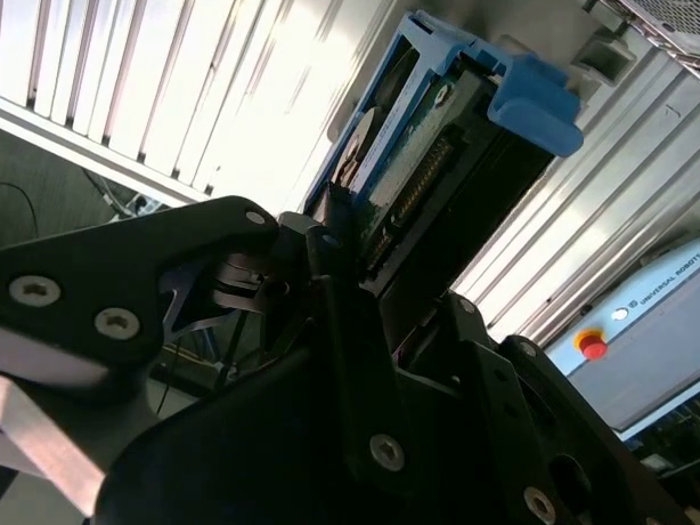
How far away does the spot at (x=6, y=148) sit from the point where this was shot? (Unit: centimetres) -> 138.0
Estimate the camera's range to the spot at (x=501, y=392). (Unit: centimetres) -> 9.0
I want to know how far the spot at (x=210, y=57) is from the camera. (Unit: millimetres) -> 438
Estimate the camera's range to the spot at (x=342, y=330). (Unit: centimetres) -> 8.5
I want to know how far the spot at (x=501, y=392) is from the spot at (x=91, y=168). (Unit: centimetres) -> 53.8
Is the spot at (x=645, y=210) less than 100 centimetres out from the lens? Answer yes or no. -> yes
